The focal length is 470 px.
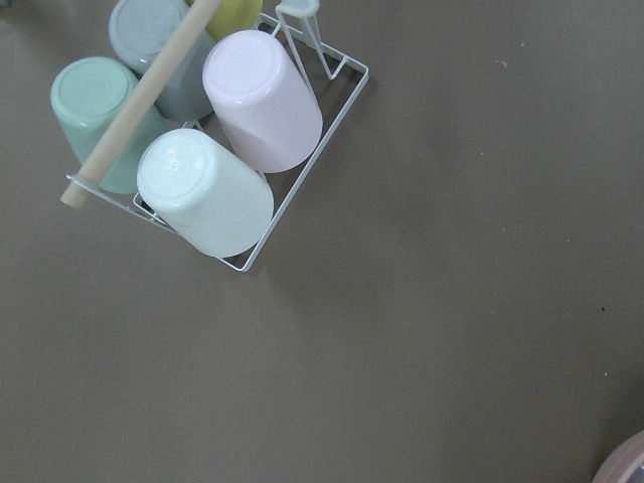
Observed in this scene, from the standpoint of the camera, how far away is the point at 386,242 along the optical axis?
1.404ft

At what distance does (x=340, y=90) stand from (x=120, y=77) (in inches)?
8.45

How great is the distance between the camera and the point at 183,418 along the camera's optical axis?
0.42 m

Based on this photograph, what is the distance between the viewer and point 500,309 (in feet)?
1.34

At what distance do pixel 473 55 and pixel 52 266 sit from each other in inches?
17.97

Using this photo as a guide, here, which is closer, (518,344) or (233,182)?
(233,182)

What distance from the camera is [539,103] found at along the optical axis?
0.43 meters

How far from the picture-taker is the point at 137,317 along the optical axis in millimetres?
441

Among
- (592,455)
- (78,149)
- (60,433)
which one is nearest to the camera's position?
(78,149)

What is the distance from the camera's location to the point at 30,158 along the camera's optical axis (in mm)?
480

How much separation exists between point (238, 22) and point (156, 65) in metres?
0.12

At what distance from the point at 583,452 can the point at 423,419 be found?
13.1 cm

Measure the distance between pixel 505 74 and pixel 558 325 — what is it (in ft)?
0.77

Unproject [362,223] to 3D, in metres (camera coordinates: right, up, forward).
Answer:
(0.037, 0.019, 0.433)

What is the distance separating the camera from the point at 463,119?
0.44 meters

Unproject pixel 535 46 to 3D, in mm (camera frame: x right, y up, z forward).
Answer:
(203, 188, 443)

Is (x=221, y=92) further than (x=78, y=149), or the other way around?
(x=78, y=149)

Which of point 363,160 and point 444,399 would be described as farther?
point 363,160

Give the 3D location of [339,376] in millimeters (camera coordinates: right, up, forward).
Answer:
(15, -117, 413)

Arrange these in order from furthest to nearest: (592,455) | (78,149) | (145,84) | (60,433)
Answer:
(60,433) > (592,455) > (78,149) > (145,84)

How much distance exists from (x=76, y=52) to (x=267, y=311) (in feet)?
1.13

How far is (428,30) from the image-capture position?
45.8cm

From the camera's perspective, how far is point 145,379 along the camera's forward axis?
0.43 metres
